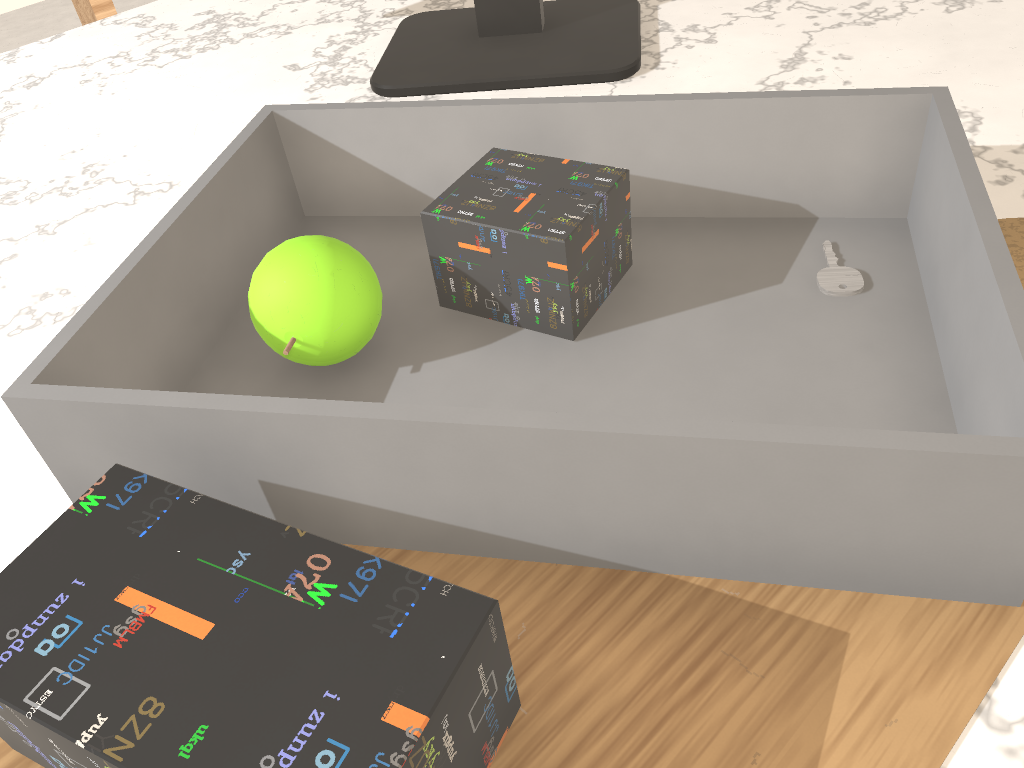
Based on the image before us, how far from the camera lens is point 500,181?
0.452 m

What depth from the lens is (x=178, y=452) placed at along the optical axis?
34.6cm

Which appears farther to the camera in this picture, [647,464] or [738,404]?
[738,404]

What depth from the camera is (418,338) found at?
460 mm

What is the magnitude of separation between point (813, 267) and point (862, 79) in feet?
0.815

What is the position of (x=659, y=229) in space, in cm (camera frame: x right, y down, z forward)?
(8.5, -9.0, 51.0)

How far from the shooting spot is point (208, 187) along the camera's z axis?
46.3 centimetres

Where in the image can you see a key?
[838, 276]

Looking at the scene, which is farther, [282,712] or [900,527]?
[900,527]

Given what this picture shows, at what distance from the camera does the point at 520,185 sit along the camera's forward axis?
44.7 centimetres

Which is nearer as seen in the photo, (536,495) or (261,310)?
(536,495)

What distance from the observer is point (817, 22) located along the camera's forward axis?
721mm

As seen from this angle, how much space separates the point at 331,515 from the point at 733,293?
0.774 ft

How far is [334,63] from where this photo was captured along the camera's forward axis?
30.66 inches

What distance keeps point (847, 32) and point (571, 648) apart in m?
0.588

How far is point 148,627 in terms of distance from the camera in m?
0.268

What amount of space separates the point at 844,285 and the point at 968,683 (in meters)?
0.217

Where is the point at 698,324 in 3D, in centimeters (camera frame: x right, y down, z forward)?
(9.4, -3.0, 44.1)

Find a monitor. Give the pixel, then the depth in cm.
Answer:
(511,47), 73.2 cm
